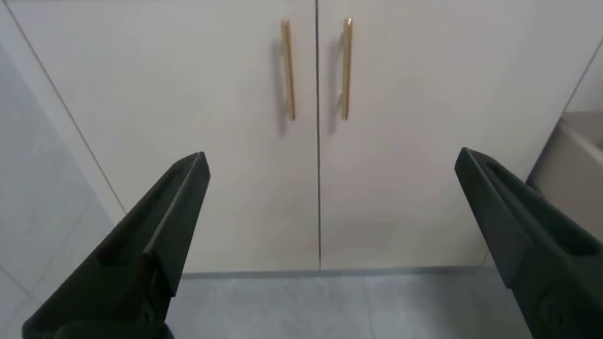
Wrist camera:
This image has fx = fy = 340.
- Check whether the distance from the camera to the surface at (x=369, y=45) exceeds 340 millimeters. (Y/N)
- Y
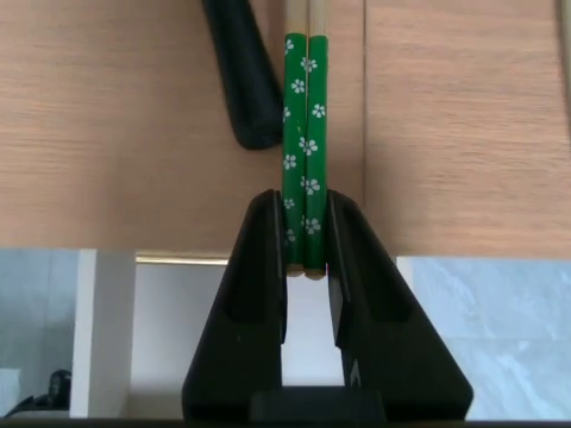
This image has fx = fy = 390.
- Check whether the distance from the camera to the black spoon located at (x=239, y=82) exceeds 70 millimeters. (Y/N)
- Y
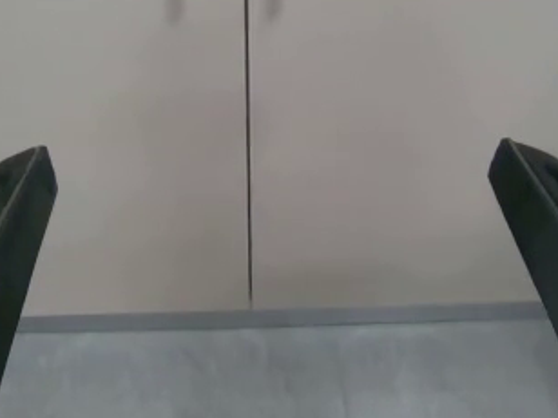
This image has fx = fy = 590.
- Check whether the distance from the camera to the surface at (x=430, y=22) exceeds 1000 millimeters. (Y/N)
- N
